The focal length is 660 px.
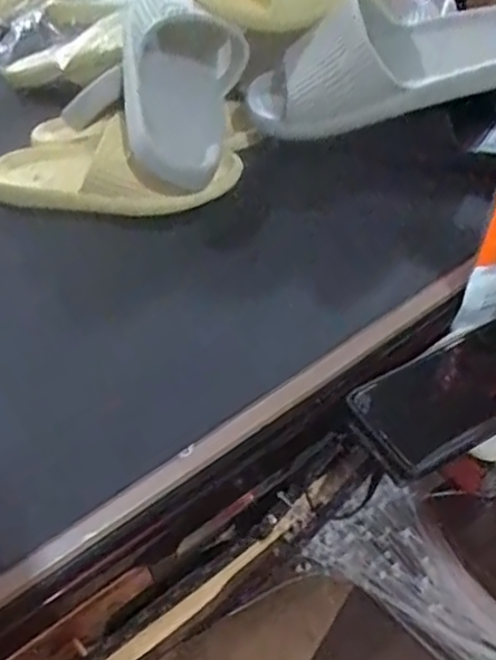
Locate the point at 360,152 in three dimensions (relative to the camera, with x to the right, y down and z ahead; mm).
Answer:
(106, -167, 646)

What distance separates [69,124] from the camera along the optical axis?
27.61 inches

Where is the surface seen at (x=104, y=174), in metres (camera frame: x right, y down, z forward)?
(-0.132, -0.141, 0.621)

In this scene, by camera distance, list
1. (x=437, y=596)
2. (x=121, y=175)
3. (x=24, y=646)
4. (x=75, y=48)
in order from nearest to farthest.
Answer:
(x=24, y=646) < (x=437, y=596) < (x=121, y=175) < (x=75, y=48)

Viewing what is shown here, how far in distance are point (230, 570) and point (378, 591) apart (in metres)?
0.102

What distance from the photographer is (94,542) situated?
38.4 centimetres

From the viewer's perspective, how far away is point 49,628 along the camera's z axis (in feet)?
1.264

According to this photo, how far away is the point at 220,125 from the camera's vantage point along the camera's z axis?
62.3 centimetres

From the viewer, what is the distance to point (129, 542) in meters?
0.399

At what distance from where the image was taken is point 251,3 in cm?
68.4

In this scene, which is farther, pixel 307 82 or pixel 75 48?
pixel 75 48

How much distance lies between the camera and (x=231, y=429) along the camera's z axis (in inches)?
16.92

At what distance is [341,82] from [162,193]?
0.192 m

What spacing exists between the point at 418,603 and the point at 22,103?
0.816 meters

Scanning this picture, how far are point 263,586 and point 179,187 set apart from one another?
1.205 feet

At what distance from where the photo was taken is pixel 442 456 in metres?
0.429

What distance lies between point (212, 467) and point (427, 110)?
0.399 metres

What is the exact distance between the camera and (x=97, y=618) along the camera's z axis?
0.411m

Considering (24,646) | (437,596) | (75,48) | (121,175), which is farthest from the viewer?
(75,48)

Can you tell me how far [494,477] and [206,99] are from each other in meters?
0.395

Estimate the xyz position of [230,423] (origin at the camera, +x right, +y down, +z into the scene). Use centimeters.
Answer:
(-1.1, 6.2, 43.0)

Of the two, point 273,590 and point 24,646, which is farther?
point 273,590

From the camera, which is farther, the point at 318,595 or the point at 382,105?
the point at 382,105
